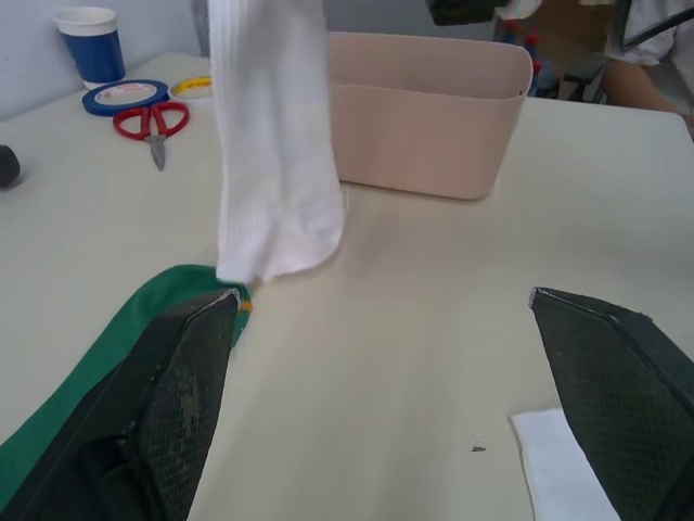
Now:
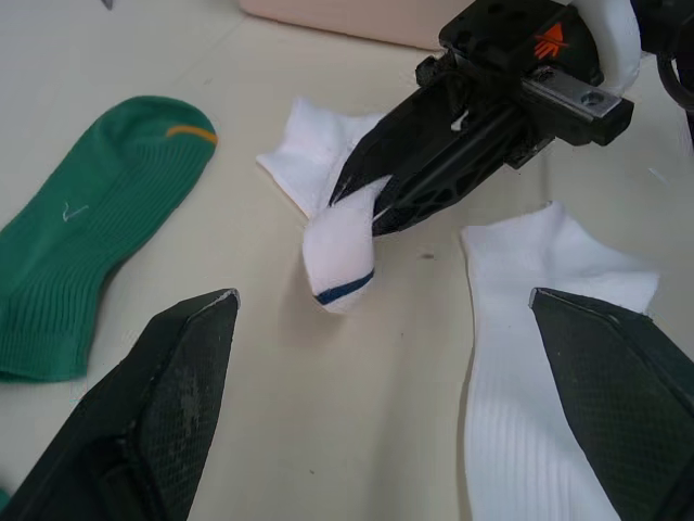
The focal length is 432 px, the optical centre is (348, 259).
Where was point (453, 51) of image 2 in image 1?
moved
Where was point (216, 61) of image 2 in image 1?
hidden
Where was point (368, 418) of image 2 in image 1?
out of view
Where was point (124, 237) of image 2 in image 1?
hidden
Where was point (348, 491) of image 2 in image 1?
out of view
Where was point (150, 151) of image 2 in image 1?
hidden
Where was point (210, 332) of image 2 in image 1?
on the gripper
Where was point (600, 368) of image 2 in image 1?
on the gripper
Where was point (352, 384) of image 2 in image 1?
out of view
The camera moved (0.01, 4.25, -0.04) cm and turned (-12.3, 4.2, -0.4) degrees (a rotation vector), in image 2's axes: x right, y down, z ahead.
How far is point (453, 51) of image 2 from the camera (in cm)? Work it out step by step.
In image 1: it moved, so can't triangulate
Depth ≈ 16.1 cm
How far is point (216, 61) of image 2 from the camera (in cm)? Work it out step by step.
In image 1: hidden, so can't triangulate
Depth ≈ 36.5 cm
